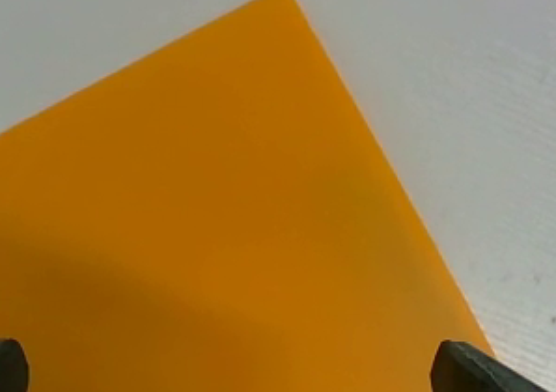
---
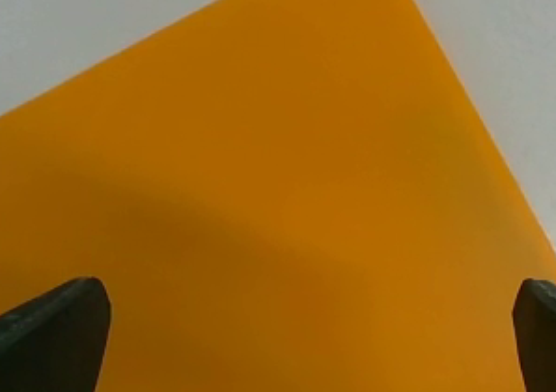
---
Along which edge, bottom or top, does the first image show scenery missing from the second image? Top
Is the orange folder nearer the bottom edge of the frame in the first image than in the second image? Yes
